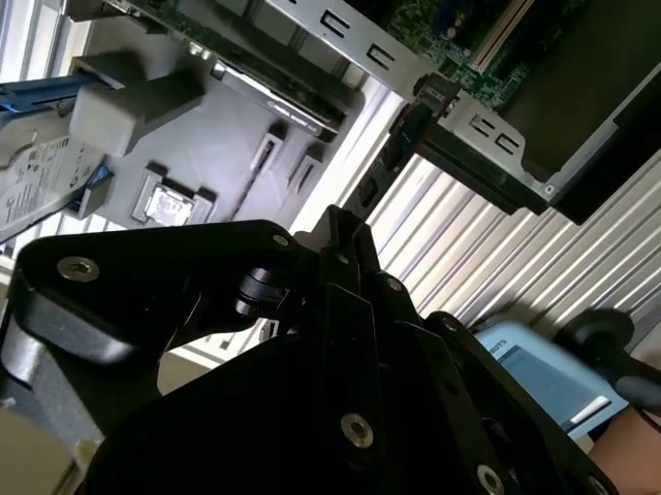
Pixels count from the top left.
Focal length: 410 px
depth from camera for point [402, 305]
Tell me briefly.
I'd say 0.112 meters.
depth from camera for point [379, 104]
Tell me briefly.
I'd say 0.337 meters.
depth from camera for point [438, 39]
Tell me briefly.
I'd say 0.301 meters.
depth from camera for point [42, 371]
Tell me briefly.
I'd say 0.069 meters.
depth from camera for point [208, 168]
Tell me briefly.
I'd say 0.358 meters.
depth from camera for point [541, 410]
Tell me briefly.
I'd say 0.092 meters.
